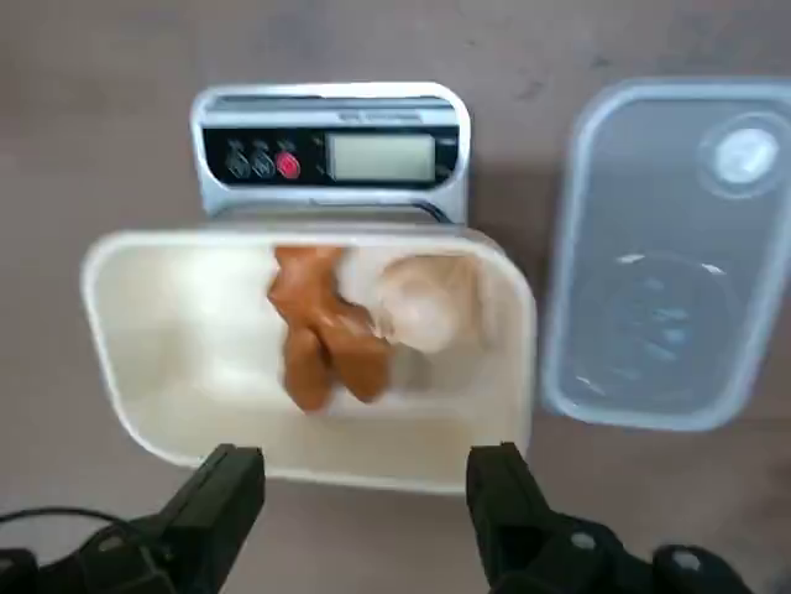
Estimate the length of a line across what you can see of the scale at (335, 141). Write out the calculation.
Real size ~ 14.8 cm
Edges: (195, 145), (469, 154)
Size in pixels = sqrt((469 - 195)**2 + (154 - 145)**2) = 274 px
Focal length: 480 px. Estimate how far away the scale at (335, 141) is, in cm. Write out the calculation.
Distance from the camera = focal length * real size / size in pixels = 480 * 14.8 / 274 = 25.9 cm
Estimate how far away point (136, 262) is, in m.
0.225
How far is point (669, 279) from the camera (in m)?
0.258
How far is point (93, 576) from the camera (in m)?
0.083
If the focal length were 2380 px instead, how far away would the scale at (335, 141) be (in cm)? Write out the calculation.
Distance from the camera = focal length * real size / size in pixels = 2380 * 14.8 / 274 = 128.6 cm
